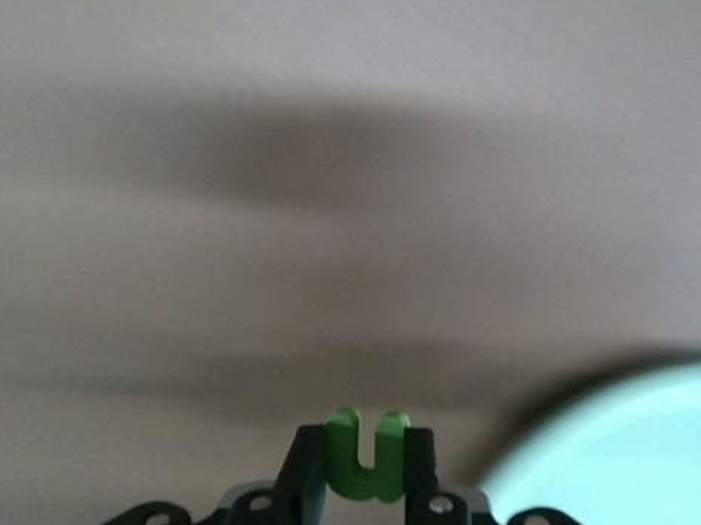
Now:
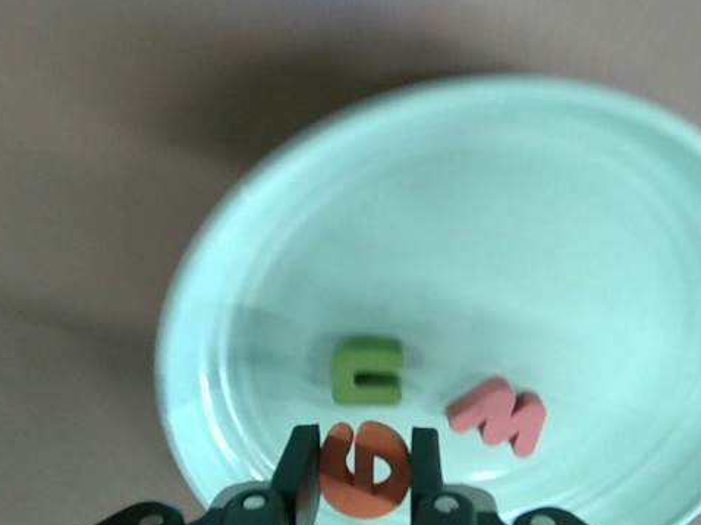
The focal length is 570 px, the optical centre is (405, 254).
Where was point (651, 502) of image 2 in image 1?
out of view
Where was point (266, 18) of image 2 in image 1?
[460, 354]
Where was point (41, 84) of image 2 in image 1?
hidden
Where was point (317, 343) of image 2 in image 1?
out of view
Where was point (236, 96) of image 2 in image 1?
[446, 407]
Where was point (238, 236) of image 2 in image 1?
hidden
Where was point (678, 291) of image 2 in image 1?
out of view
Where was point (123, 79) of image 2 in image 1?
[367, 417]
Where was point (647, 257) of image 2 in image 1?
out of view
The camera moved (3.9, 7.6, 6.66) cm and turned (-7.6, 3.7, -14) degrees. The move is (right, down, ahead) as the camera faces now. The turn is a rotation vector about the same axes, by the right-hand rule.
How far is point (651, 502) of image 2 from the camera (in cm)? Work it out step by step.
Match in image 1: out of view, so can't triangulate
Depth by eye: about 21.4 cm
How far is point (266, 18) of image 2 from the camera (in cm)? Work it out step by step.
Match in image 1: (460, 354)
Lens distortion: small
With the camera's turn undone = (460, 354) rotated by (7.6, -3.7, 14) degrees = (407, 284)
Parallax in y = 284 - 18 = 266 px
Pixels from centre = 284 - 254 = 30 px
Depth = (focal length * move down - pixels from centre * move ahead) / parallax = (570 * 7.6 - 30 * 6.66) / 266 = (4332 - 199.8) / 266 = 4132.2 / 266 = 15.5 cm
